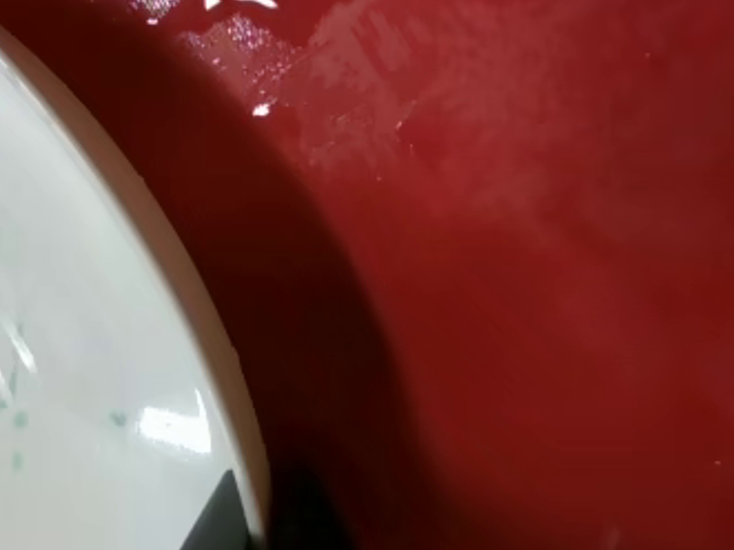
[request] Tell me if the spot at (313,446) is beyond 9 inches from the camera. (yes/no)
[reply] no
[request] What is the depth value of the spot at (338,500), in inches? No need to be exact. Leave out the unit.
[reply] 4
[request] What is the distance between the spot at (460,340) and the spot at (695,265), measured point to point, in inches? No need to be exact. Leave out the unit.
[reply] 1
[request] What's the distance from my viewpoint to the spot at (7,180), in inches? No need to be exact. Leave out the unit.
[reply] 4
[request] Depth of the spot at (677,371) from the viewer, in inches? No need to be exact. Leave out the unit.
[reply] 3
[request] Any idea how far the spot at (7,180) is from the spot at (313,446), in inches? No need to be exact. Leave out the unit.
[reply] 2
